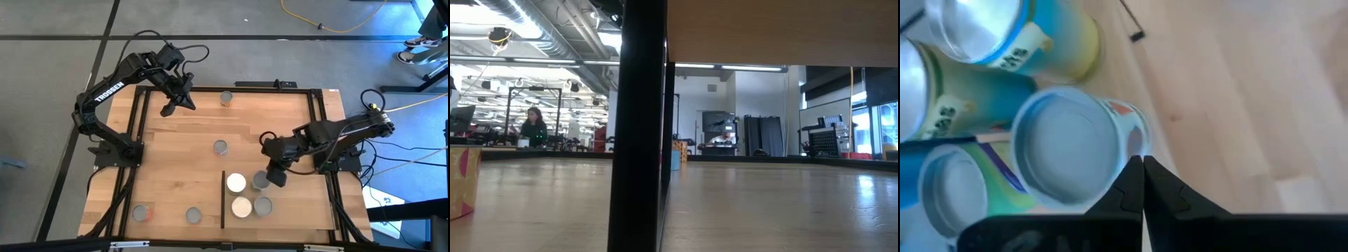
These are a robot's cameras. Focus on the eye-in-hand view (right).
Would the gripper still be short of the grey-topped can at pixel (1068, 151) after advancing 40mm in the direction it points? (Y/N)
N
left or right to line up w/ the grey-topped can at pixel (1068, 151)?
left
